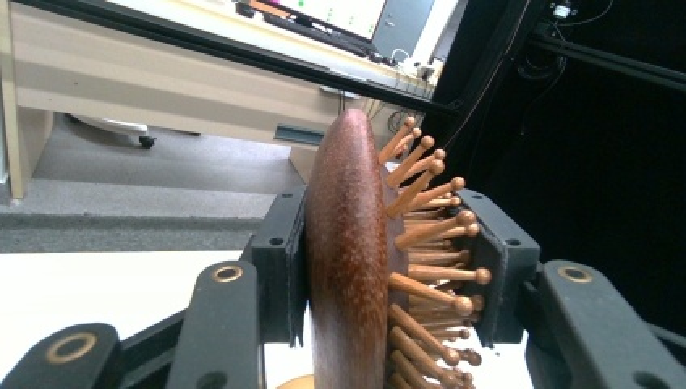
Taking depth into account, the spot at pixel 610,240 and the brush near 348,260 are 1261 millimetres apart.
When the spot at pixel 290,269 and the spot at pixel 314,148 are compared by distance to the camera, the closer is the spot at pixel 290,269.
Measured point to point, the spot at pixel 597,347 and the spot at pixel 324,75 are 1022 millimetres apart.
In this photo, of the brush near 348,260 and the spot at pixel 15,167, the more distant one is the spot at pixel 15,167.
